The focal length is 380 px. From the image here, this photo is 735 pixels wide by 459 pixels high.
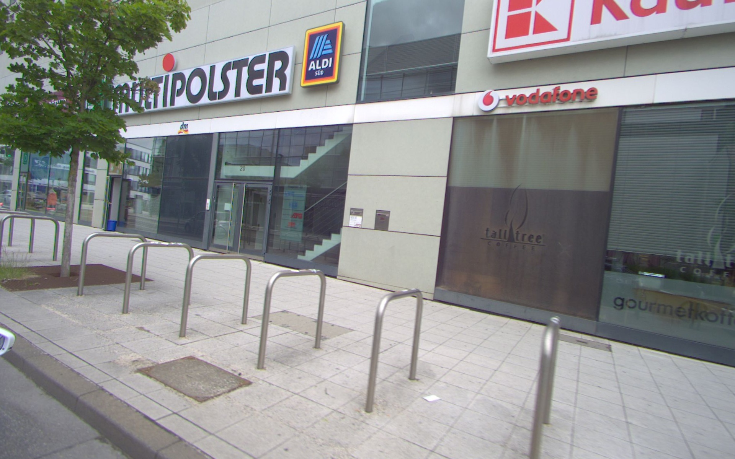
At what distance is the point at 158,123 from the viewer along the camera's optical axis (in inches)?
550

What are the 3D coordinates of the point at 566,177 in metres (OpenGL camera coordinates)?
(3.60, 1.09, -6.89)

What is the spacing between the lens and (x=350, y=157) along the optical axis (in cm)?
1103

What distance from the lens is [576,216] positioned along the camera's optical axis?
679cm

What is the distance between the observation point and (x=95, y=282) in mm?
6305

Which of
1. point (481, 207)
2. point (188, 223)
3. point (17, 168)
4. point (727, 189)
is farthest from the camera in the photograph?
point (17, 168)

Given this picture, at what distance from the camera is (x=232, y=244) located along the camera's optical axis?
42.8 ft

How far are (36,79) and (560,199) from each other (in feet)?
29.4

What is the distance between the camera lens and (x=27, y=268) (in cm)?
611

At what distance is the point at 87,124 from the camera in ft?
19.7

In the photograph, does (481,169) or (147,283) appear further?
(481,169)

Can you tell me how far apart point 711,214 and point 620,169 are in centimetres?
142

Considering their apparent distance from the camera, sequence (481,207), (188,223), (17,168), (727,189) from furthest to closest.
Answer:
(17,168) > (188,223) > (481,207) > (727,189)

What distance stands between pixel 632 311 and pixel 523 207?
2464 mm

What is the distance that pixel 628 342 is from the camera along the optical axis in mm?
6245

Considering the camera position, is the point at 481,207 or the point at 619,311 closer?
the point at 619,311

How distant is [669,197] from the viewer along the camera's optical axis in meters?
6.15

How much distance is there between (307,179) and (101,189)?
1073cm

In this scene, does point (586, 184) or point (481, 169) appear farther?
point (481, 169)

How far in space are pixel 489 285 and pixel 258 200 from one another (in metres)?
9.40

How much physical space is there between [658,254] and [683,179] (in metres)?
1.24

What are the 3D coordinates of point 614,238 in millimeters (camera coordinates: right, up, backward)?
(4225, 18, -6498)

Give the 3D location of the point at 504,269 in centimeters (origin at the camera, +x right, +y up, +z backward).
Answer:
(266, -55, -739)
